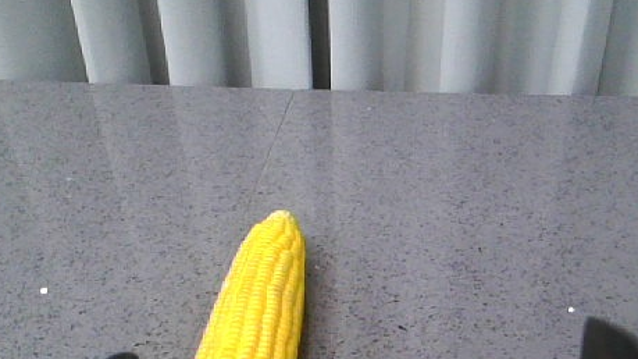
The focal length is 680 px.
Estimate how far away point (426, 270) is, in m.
0.46
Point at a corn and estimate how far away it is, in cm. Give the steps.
Position in the image: (252, 327)
Endpoints: (211, 315), (300, 345)
Size in the image = sqrt((300 - 211)**2 + (345 - 315)**2) = 94 px
Actual size ~ 5.0 cm
Distance = focal length * actual size / size in the image = 680 * 5.0 / 94 = 36.2 cm
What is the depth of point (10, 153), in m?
0.61
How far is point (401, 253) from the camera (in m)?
0.48
